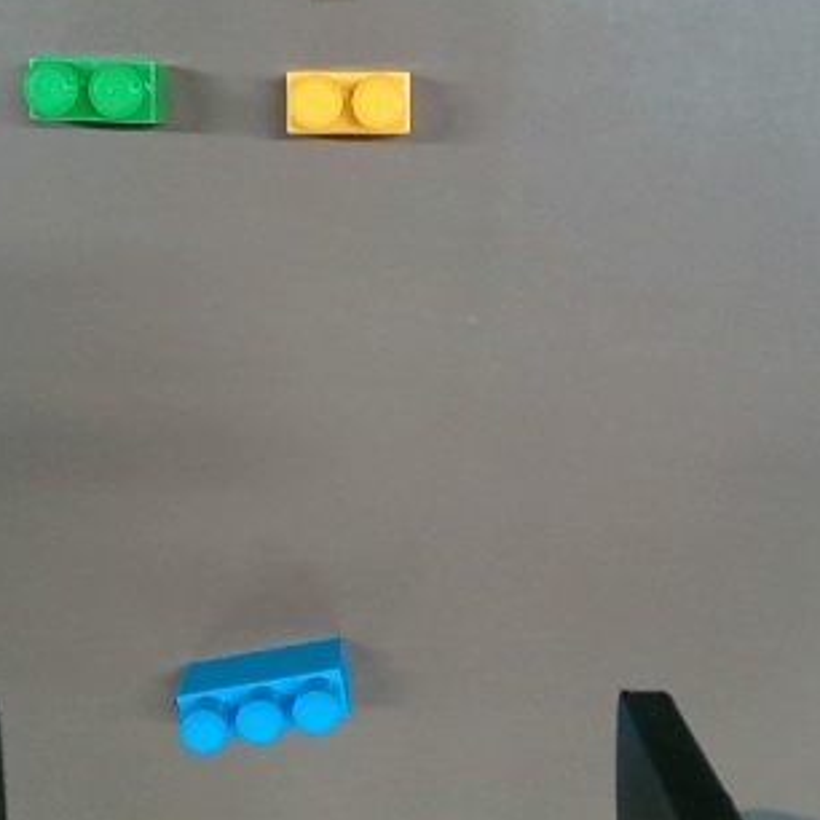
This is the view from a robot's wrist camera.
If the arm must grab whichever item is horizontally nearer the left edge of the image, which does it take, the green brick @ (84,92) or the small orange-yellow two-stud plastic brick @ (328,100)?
the green brick

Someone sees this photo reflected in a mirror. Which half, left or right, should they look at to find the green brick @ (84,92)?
right

